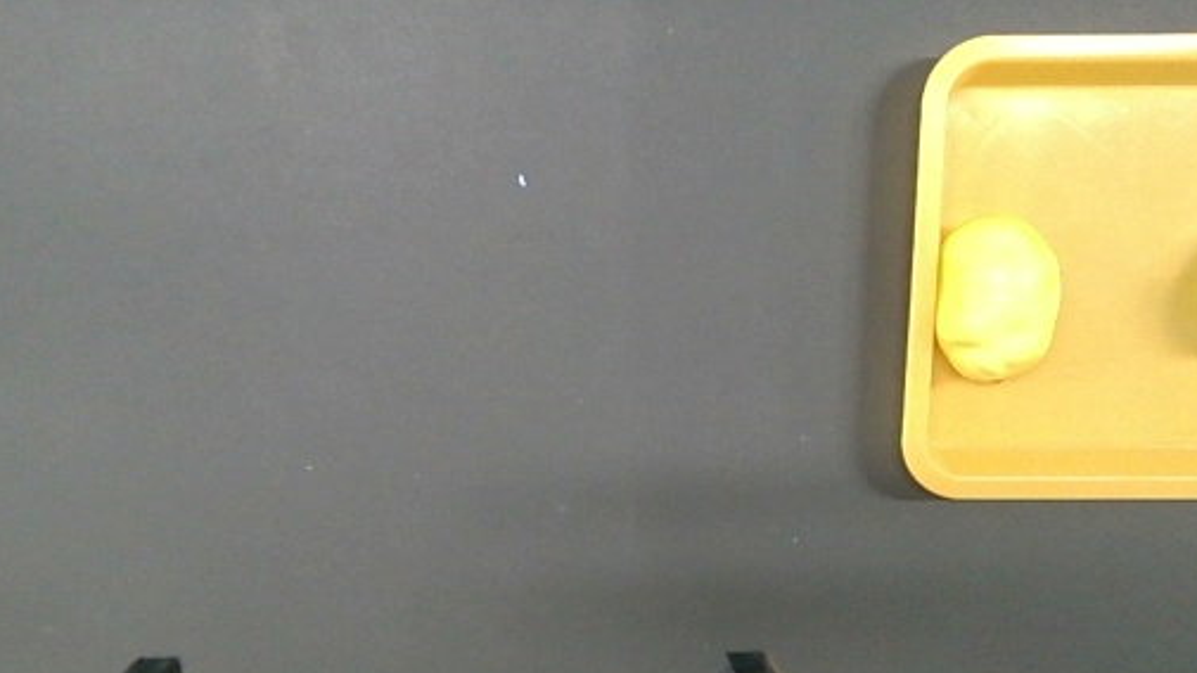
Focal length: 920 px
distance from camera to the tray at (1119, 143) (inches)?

Maybe 20.9 in.

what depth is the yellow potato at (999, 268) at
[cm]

Around 51.1 cm.

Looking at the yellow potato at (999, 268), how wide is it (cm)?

Approximately 6.6 cm.

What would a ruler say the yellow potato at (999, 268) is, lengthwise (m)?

My estimate is 0.094 m.

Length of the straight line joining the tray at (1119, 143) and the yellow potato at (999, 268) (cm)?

Looks like 11.2 cm.

